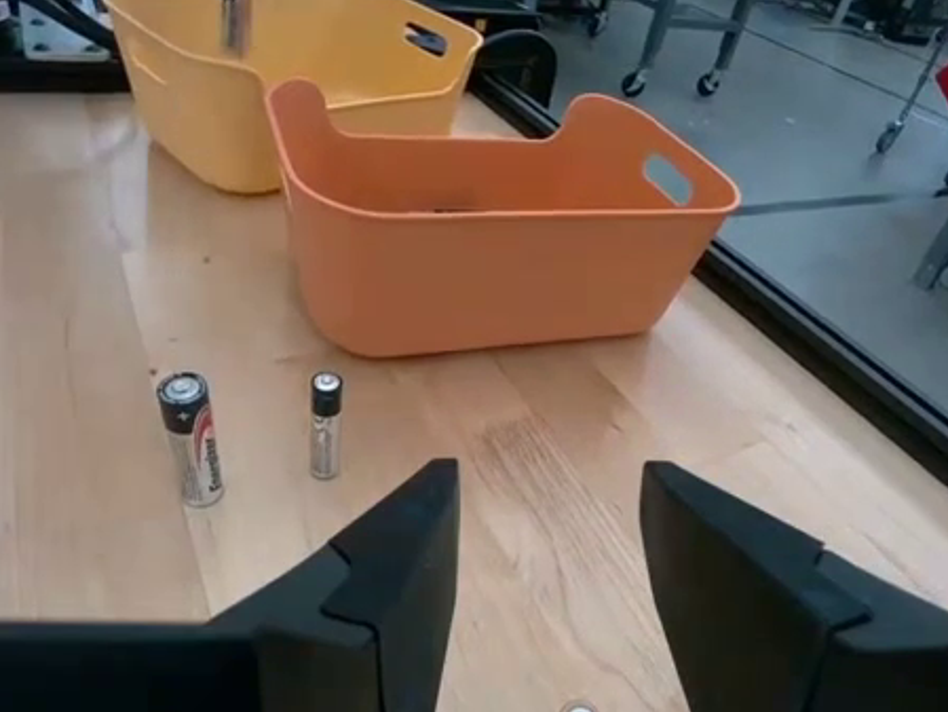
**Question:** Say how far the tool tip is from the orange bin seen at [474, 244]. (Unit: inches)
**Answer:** ~6.5 inches

